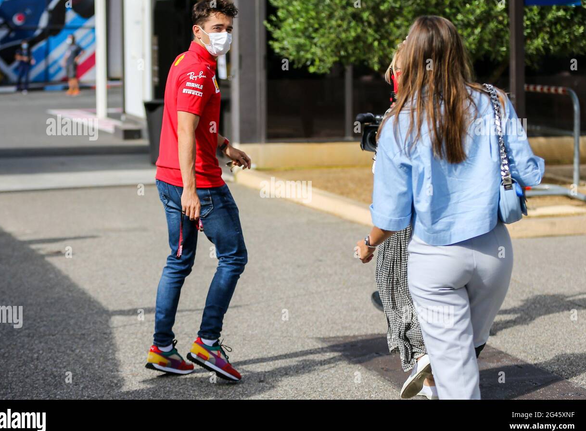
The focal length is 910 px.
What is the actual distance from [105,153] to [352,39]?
6.93 m

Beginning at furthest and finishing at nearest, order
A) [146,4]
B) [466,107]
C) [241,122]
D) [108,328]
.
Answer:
1. [146,4]
2. [241,122]
3. [108,328]
4. [466,107]

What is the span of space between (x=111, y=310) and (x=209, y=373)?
158 cm

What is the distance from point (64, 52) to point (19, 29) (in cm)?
189

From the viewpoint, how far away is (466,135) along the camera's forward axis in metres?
3.37

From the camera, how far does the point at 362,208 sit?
9811mm

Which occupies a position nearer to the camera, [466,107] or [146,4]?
[466,107]

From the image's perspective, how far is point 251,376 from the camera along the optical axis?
4.92m

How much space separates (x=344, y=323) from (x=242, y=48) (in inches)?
335

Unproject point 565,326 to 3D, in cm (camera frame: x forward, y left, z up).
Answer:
(582, -175, -71)

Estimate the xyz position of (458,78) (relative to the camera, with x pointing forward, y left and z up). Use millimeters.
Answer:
(3396, -621, 513)

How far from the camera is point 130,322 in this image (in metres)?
6.01

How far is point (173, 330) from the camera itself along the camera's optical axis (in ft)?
19.0

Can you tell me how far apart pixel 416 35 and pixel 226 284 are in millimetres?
1880

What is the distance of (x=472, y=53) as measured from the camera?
36.6ft

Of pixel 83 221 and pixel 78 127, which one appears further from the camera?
pixel 78 127

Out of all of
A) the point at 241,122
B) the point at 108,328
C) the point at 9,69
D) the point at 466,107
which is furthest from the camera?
the point at 9,69

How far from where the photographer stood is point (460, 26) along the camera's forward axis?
1071cm

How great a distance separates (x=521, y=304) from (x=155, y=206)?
5.60 metres

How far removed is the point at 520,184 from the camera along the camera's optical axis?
346cm

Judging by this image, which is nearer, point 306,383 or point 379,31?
point 306,383

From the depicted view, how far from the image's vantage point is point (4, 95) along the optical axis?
105 ft
